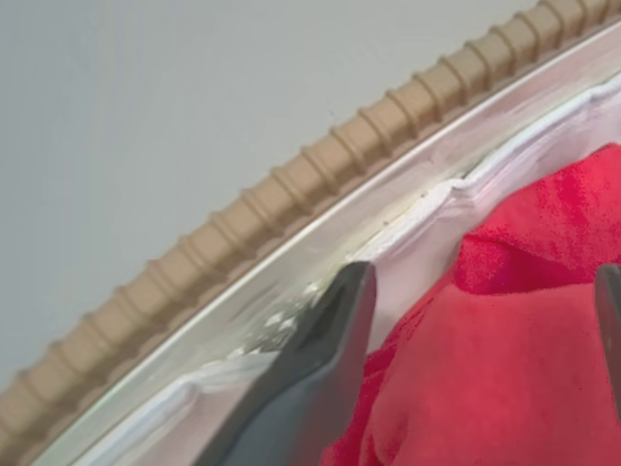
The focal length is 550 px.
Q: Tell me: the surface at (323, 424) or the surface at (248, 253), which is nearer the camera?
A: surface at (323, 424)
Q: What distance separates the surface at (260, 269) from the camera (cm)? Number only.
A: 11
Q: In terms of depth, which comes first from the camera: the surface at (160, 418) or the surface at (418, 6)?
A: surface at (160, 418)
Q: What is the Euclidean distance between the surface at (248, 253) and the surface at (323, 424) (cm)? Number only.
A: 4
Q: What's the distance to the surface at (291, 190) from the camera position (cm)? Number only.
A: 11
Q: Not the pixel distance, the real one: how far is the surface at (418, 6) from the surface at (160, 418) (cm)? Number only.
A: 23
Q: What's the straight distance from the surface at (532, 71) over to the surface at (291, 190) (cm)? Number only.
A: 6
